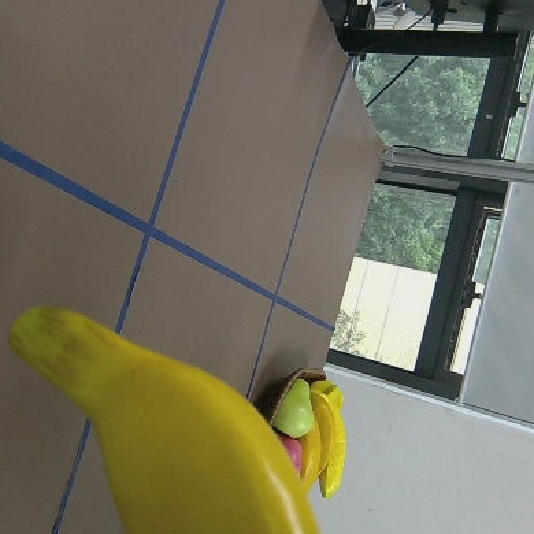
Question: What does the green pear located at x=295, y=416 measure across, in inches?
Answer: About 2.1 inches

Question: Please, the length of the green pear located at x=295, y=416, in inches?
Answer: About 3.1 inches

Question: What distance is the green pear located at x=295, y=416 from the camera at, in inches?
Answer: About 37.3 inches

